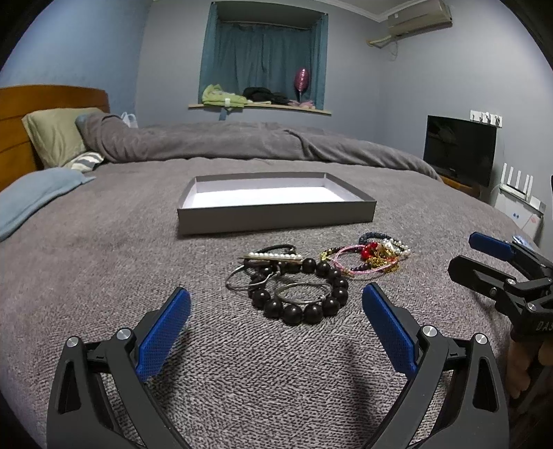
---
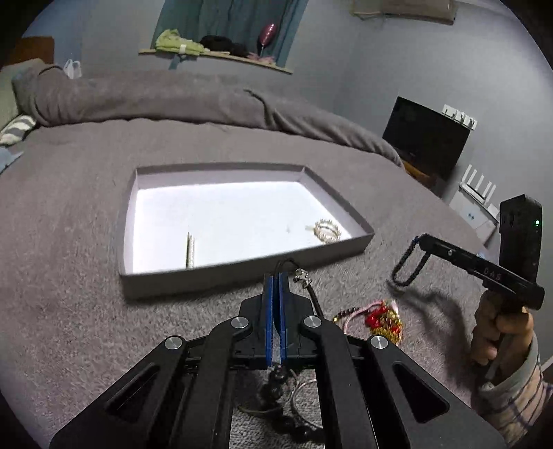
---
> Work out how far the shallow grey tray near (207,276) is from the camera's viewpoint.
16.5 cm
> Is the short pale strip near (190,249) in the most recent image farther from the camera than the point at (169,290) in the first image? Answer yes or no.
yes
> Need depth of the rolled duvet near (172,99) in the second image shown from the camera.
54.0 cm
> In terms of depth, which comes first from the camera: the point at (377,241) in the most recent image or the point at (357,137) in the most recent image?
the point at (377,241) in the most recent image
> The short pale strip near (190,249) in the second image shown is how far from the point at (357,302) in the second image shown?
18.6 cm
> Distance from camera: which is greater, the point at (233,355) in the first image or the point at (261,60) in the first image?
the point at (261,60) in the first image
